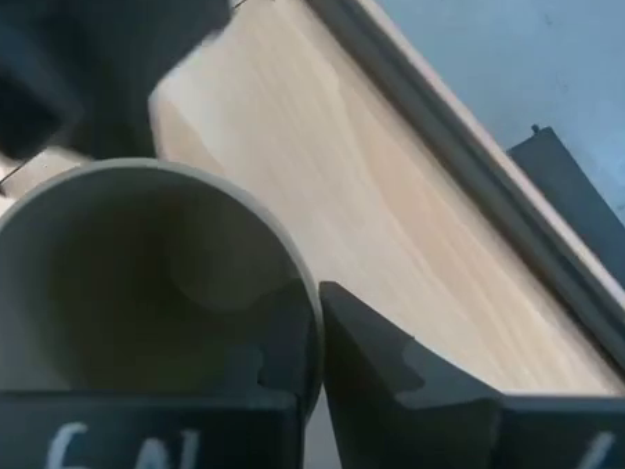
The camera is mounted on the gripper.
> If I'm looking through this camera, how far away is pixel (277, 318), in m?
0.083m.
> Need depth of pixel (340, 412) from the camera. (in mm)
Roughly 88mm.
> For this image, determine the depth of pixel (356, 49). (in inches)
The depth is 12.0in.
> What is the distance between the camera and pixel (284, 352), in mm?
Depth: 70mm.
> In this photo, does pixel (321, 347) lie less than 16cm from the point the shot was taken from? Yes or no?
Yes.
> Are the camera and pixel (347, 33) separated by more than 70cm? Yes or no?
No.
